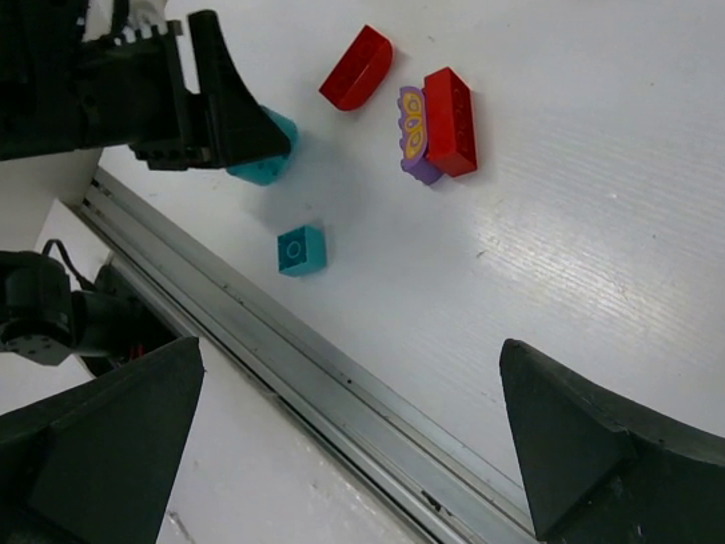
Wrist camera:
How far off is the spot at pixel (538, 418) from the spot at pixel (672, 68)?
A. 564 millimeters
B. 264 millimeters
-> B
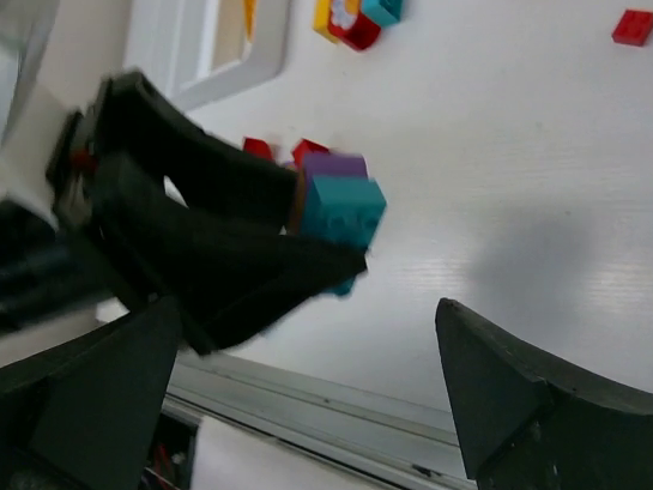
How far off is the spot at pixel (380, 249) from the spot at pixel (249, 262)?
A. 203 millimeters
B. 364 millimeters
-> A
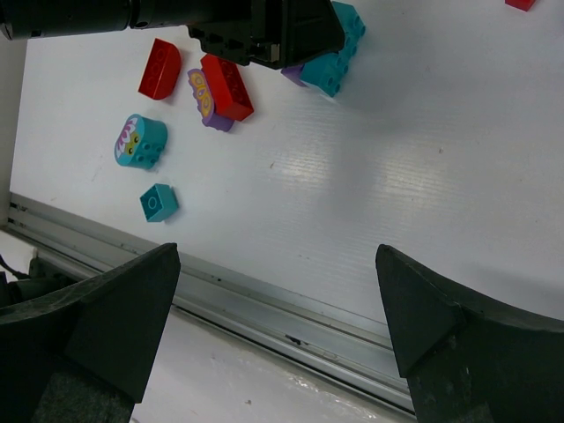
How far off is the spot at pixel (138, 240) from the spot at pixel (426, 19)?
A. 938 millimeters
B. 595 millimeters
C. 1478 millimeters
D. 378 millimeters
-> D
